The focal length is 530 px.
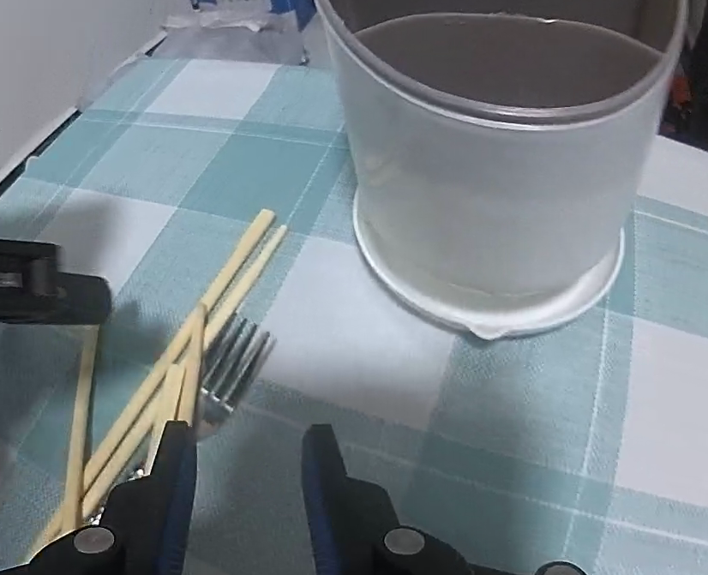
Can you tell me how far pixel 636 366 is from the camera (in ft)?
0.61

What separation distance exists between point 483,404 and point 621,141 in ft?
0.34

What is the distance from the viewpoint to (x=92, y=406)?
0.622 ft

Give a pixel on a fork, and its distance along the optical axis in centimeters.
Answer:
(236,357), 20.1 centimeters

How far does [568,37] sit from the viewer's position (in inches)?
4.83

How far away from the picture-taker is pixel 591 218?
0.15 metres

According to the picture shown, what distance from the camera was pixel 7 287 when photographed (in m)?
0.12

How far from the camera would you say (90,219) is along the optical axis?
25.5cm

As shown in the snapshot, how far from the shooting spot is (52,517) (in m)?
0.16

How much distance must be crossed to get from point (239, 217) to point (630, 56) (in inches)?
7.29

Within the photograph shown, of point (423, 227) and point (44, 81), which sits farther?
point (44, 81)

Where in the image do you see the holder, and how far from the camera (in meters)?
(483, 118), 0.118 meters

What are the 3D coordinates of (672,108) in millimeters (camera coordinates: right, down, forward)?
(654, -350, 878)

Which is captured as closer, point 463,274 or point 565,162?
point 565,162

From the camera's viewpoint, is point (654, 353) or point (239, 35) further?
point (239, 35)

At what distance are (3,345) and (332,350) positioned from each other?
0.16m

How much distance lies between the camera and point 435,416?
0.18 m

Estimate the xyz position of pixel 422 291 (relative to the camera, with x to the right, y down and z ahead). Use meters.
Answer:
(0.025, 0.002, 0.195)

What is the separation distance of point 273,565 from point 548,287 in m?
0.13
